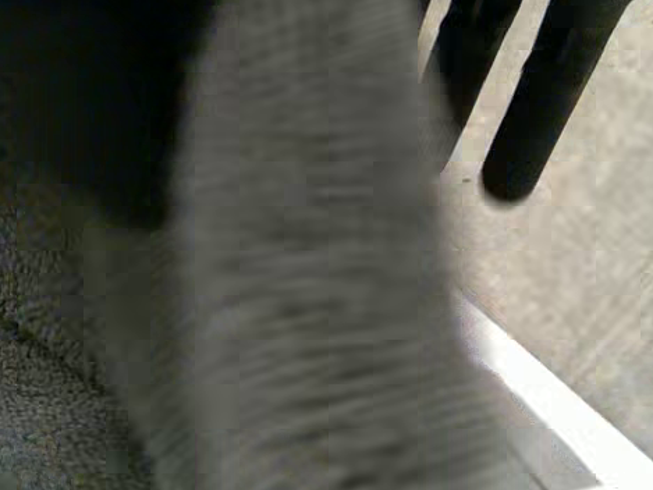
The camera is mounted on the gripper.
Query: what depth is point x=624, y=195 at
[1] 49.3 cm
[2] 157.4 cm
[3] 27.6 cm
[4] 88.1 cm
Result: 1
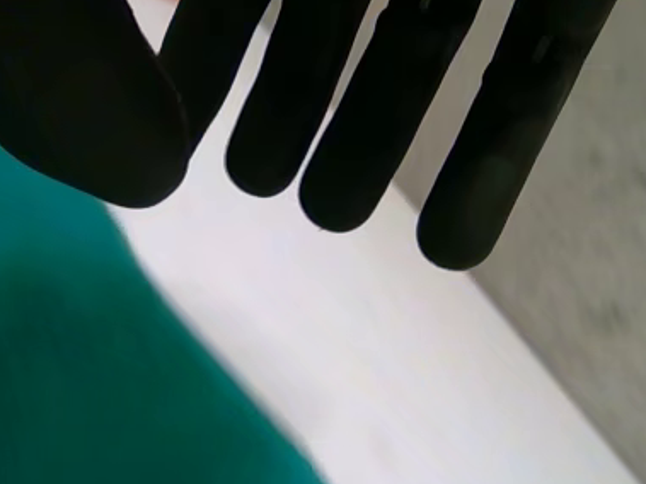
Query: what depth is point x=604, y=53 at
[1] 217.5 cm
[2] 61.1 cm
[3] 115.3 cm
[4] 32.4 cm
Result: 2
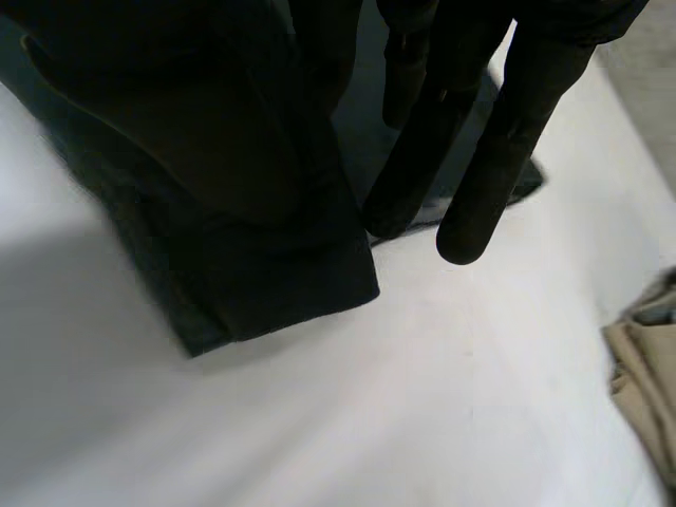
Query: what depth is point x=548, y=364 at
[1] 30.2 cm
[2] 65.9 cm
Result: 1
